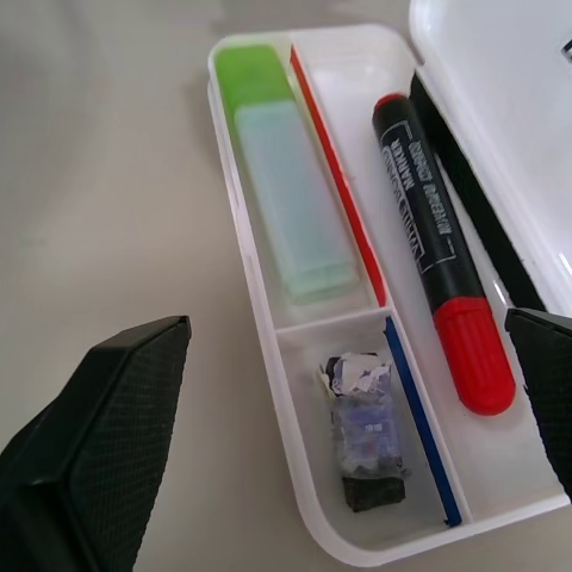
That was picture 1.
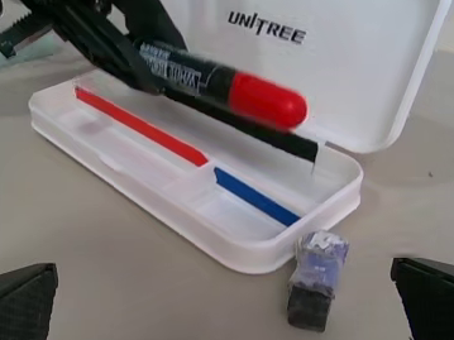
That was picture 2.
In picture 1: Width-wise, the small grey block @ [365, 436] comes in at 1.6 centimetres.
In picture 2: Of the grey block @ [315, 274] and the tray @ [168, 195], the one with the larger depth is the tray.
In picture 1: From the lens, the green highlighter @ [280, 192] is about 15.9 centimetres away.
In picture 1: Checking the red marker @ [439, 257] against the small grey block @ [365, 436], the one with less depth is the small grey block.
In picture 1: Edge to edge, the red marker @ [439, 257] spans 1.7 centimetres.
